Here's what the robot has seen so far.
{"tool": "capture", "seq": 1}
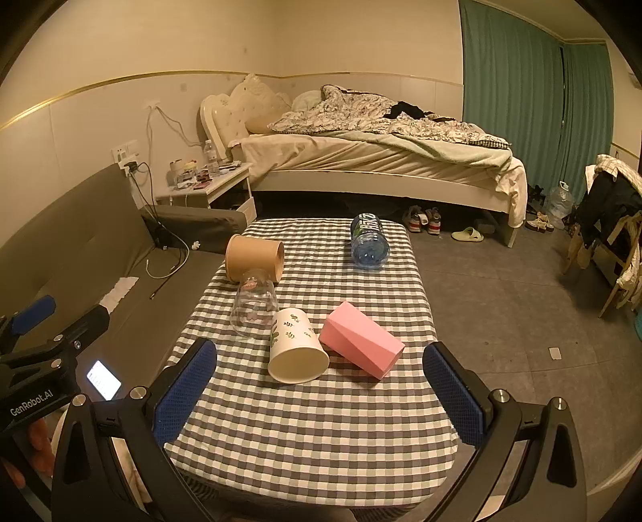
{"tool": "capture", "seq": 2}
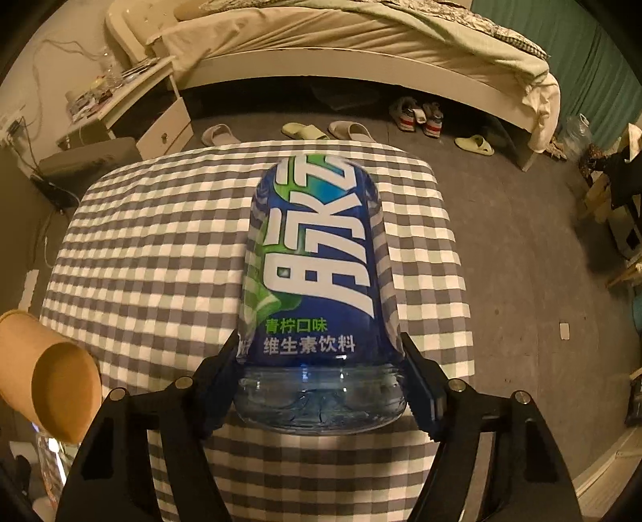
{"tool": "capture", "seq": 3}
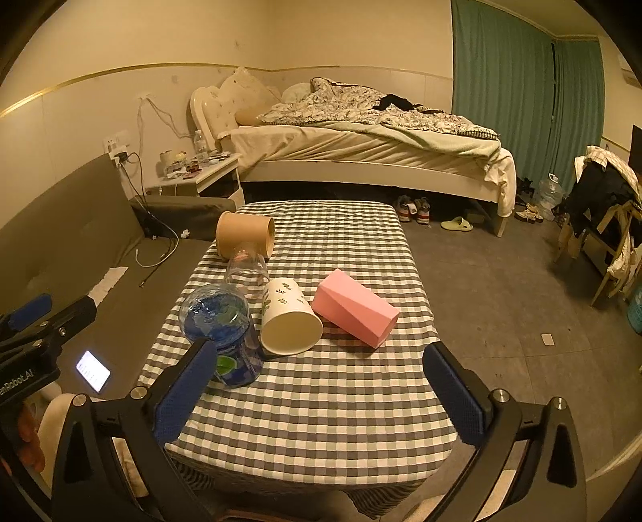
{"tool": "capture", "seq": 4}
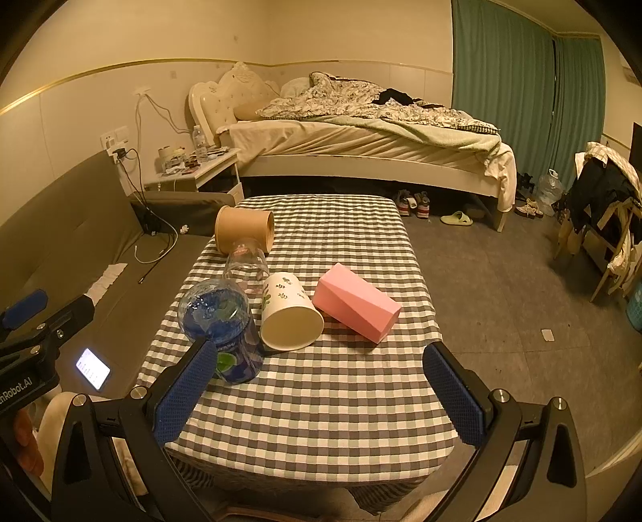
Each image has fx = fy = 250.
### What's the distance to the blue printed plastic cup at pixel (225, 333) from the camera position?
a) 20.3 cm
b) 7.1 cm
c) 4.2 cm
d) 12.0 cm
a

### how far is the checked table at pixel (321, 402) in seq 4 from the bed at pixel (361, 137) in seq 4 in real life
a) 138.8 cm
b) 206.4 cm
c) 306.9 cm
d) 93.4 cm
a

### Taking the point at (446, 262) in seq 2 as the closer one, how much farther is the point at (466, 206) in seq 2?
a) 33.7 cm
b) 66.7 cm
b

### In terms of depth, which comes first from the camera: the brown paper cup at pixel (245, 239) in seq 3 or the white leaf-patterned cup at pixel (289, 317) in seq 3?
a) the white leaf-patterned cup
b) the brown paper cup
a

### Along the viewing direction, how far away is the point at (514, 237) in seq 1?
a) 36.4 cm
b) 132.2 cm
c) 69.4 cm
b

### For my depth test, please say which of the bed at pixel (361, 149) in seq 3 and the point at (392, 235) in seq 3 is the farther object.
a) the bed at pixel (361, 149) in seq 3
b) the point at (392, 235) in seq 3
a

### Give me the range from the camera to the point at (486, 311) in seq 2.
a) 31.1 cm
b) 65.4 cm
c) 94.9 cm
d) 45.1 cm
b

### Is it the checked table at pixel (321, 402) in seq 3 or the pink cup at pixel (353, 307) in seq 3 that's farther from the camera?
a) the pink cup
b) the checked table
a

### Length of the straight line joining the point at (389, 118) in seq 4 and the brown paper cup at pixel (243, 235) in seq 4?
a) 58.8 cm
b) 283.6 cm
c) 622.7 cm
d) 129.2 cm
d

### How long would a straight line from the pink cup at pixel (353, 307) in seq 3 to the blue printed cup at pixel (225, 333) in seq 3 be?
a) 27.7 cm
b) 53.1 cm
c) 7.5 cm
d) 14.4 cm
d

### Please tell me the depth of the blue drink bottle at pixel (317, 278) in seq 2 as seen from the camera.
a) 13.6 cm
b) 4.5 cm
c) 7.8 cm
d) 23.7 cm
c

